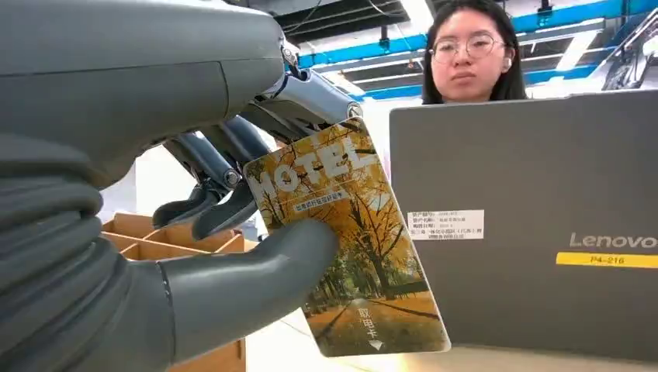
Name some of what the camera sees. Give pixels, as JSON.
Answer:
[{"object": "laptop", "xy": [535, 225]}, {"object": "card", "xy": [349, 240]}]

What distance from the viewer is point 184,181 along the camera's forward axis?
0.667 metres
